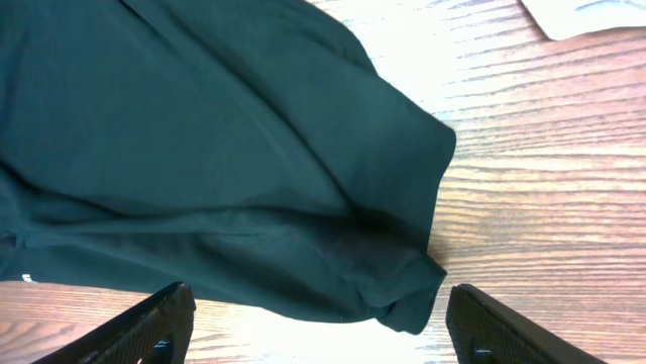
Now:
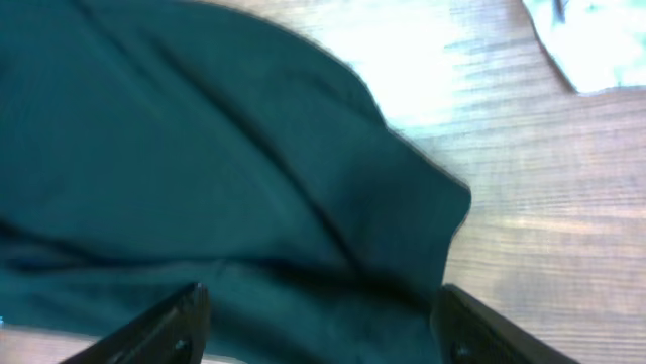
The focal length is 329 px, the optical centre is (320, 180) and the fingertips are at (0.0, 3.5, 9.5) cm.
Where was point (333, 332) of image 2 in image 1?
[334, 265]
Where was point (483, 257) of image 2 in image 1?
[469, 196]
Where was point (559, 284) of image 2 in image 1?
[538, 218]
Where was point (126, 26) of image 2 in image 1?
out of view
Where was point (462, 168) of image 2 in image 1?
[448, 115]
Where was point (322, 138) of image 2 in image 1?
[321, 91]
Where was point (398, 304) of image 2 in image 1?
[392, 242]
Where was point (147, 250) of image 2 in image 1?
[163, 203]
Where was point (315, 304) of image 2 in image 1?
[317, 243]
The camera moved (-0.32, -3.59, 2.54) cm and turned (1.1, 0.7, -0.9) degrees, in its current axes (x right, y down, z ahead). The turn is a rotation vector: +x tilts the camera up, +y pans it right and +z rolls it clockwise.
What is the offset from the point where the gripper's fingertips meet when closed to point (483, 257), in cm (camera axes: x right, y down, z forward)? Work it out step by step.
In image 1: (469, 196)
Lens distortion: small
Without the rotation = (469, 196) rotated by (-1.1, -0.7, 0.9) degrees = (464, 205)
Disparity in y = 205 - 257 = -52 px
Pixels from centre = 205 - 180 = 25 px
Depth = (focal length · move down - pixels from centre · move ahead) / disparity = (329 · (-3.59) - 25 · 2.54) / (-52) = (-1181.11 - 63.5) / (-52) = -1244.61 / (-52) = 23.9 cm
Right of the camera ≈ 12.1 cm
Down from the camera ≈ 5.6 cm
Offset = (right, down, depth) - fingertips = (12.1, 5.6, 23.9) - (0.0, 3.5, 9.5) = (12.1, 2.1, 14.4) cm
Between the fingers? no
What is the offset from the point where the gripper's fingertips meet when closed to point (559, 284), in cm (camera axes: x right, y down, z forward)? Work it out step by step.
In image 1: (538, 218)
Lens distortion: small
Without the rotation = (538, 218) rotated by (-1.1, -0.7, 0.9) degrees = (532, 227)
Disparity in y = 227 - 284 = -57 px
Pixels from centre = 227 - 180 = 47 px
Depth = (focal length · move down - pixels from centre · move ahead) / disparity = (329 · (-3.59) - 47 · 2.54) / (-57) = (-1181.11 - 119.38) / (-57) = -1300.49 / (-57) = 22.8 cm
Right of the camera ≈ 16.8 cm
Down from the camera ≈ 7.3 cm
Offset = (right, down, depth) - fingertips = (16.8, 7.3, 22.8) - (0.0, 3.5, 9.5) = (16.8, 3.8, 13.3) cm
Between the fingers? no
